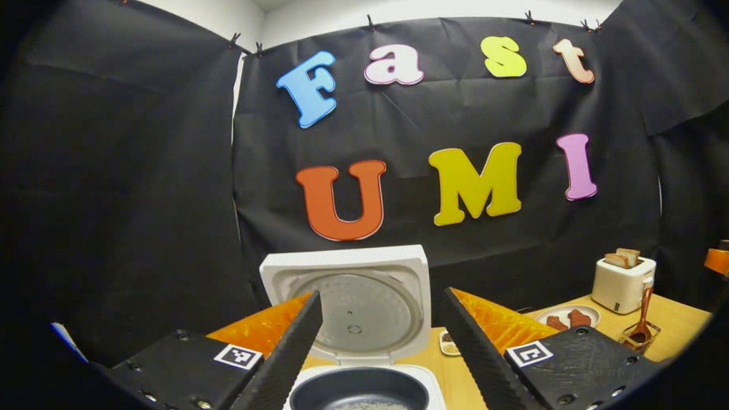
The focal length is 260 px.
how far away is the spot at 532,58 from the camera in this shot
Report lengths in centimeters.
69.5 centimeters
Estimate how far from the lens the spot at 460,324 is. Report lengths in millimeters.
110 millimeters
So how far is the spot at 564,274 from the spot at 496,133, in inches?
26.7 inches
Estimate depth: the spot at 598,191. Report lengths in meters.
0.681 meters
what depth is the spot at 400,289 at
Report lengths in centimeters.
30.8 centimeters
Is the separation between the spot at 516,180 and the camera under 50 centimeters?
no
